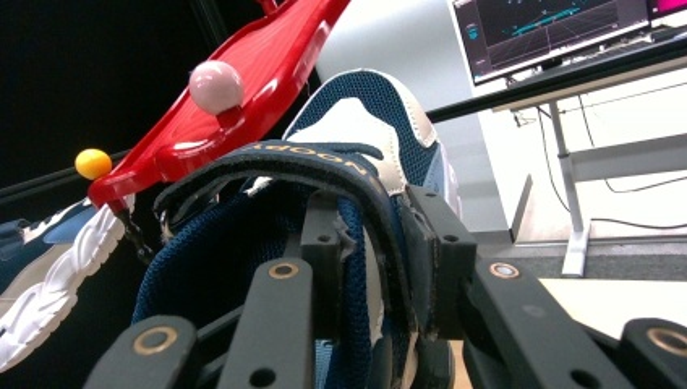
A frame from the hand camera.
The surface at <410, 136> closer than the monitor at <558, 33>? yes
